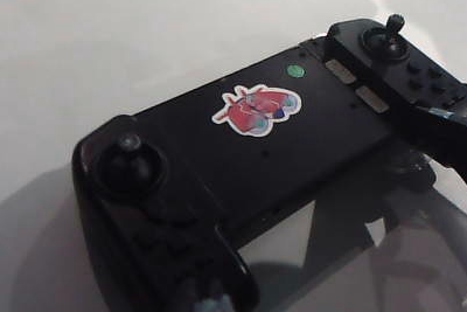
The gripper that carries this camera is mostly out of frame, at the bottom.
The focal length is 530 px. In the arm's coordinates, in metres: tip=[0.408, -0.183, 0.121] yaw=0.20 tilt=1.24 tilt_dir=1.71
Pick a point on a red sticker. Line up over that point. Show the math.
Red sticker: at (256, 109)
Where the gripper would land: below the picture
Offset right in the picture ~ 0.032 m
Offset up in the picture ~ 0.144 m
Picture right, in the arm's axes = (cos(yaw), sin(yaw)) = (cos(0.20), sin(0.20)) = (0.980, 0.199)
Picture up, in the arm's axes = (-sin(yaw), cos(yaw)) = (-0.199, 0.980)
Move = offset right * picture right + offset up * picture up = 0.032 * (0.980, 0.199) + 0.144 * (-0.199, 0.980) = (0.003, 0.147) m
Target = tip + move = (0.408, -0.183) + (0.003, 0.147) = (0.411, -0.036) m
Length of the move = sqrt(0.003**2 + 0.147**2) = 0.147 m
Lined up before the move (within 0.02 m)? 0.147 >= 0.02, so no
